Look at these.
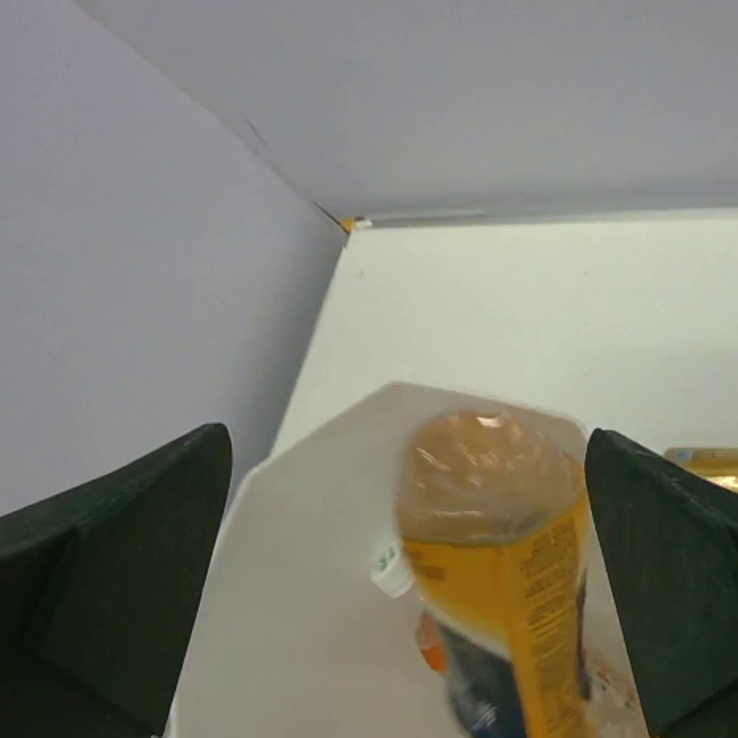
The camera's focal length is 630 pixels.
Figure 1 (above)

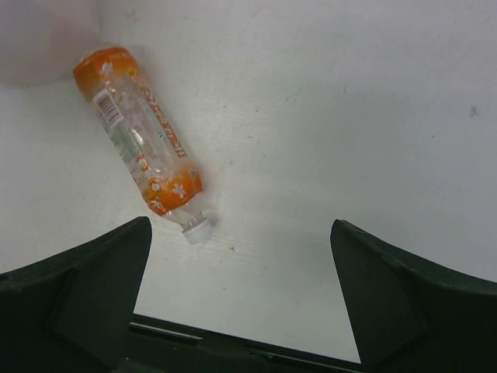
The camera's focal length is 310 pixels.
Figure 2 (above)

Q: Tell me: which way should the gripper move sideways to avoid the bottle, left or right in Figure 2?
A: Right.
